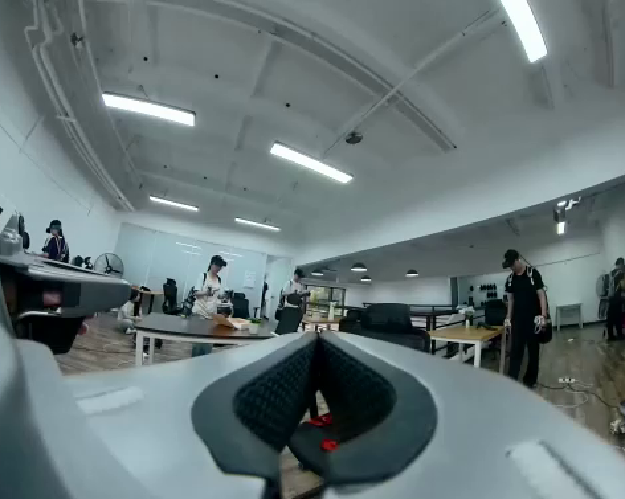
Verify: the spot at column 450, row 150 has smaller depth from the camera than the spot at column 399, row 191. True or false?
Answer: True.
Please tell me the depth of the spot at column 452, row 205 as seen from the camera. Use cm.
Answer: 247
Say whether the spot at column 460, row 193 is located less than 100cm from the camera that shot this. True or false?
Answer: False.
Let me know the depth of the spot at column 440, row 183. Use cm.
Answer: 266
